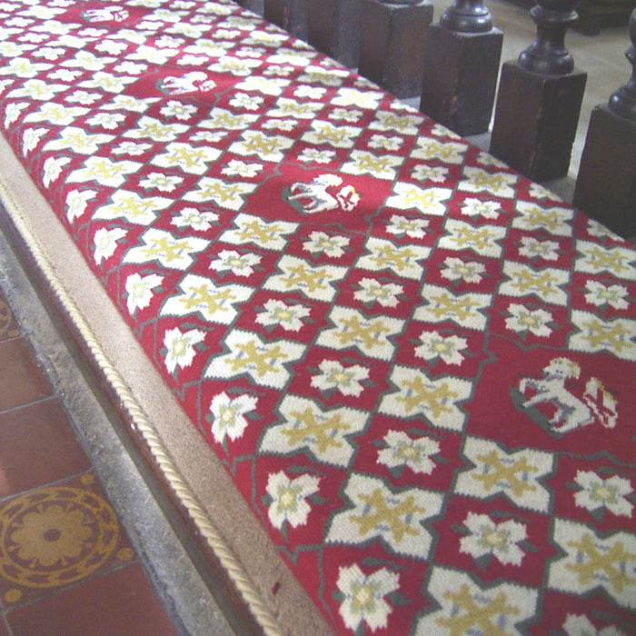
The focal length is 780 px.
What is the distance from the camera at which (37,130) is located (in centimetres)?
188

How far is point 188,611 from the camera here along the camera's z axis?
1.23 m

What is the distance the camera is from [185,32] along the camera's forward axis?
248 cm

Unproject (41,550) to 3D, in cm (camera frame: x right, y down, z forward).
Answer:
(-47, 39, 133)

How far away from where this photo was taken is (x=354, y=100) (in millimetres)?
2061

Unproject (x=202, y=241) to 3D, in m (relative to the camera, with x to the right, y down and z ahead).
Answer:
(-0.22, -0.15, 1.48)

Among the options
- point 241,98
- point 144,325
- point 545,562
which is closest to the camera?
point 545,562

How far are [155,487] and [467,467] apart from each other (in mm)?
623

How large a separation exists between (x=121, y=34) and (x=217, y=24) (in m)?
0.32

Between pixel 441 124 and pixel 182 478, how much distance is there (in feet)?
3.89

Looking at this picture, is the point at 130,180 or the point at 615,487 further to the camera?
the point at 130,180

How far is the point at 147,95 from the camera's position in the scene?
2.05 m

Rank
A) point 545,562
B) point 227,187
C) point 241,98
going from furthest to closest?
1. point 241,98
2. point 227,187
3. point 545,562

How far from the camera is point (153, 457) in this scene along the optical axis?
4.49 ft

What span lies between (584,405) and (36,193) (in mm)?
1484

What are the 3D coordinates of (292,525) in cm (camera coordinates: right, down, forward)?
(-3, 26, 99)

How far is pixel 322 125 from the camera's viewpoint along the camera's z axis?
193cm

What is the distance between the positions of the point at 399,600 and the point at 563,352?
526mm

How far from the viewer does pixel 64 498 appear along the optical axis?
1.42 meters

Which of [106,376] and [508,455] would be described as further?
[106,376]

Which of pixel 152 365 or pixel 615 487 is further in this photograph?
pixel 152 365

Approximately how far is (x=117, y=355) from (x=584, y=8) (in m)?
2.86

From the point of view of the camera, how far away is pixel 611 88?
2.64 metres
